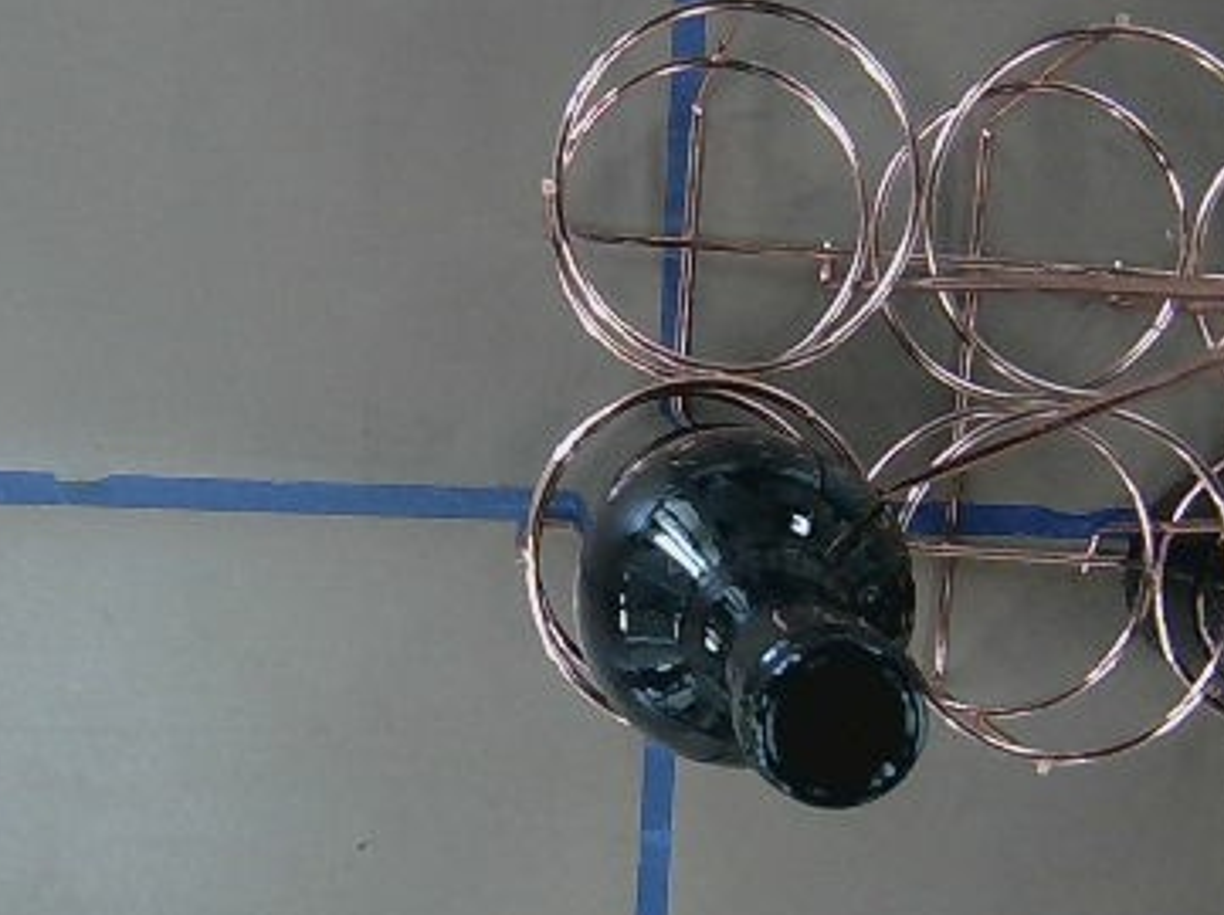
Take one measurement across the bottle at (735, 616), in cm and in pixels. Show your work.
Real size ≈ 6.8 cm
Opposite edges: (581, 616), (910, 616)
Size in the image = 910 − 581 = 329 px
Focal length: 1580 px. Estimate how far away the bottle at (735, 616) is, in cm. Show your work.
Depth = focal length × real size / size in the image = 1580 × 6.8 / 329 = 32.7 cm
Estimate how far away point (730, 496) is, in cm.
32.7
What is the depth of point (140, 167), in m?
0.476
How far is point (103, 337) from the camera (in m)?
0.481
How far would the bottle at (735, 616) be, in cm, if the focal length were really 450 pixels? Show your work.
Depth = focal length × real size / size in the image = 450 × 6.8 / 329 = 9.3 cm
